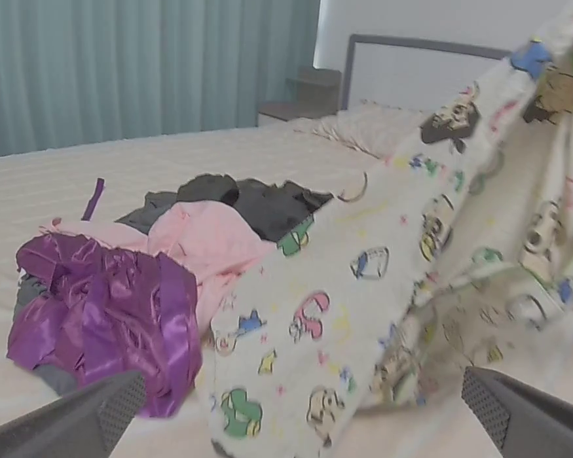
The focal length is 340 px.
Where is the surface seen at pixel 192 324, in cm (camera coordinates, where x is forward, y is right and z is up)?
(34.3, -9.9, -10.0)

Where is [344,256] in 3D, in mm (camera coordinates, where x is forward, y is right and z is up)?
(251, 43, -21)

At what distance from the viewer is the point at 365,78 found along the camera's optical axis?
1.534m

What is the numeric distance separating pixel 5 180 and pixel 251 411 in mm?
934

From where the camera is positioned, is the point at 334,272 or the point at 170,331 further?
the point at 170,331

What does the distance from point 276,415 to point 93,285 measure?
250 millimetres

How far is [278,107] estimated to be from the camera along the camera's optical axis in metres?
1.770

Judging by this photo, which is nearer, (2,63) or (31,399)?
(31,399)

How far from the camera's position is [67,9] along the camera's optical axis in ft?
3.433

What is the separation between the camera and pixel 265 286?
305 mm

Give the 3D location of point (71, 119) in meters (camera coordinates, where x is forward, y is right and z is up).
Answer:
(1.266, -0.928, 0.457)

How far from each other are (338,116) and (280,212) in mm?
871

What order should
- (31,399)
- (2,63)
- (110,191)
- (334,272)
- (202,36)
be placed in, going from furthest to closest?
(202,36) > (2,63) > (110,191) > (31,399) > (334,272)

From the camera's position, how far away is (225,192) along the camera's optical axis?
57.0cm

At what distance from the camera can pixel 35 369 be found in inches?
12.05

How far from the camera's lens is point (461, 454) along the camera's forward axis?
276 mm

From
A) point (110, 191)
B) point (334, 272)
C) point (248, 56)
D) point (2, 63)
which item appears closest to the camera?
point (334, 272)

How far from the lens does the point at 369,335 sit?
0.748 feet

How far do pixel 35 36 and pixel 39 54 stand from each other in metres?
0.073

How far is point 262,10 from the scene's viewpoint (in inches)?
60.43

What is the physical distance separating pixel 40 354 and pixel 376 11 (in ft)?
5.693

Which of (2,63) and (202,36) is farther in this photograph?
(202,36)

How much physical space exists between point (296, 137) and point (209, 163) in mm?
459
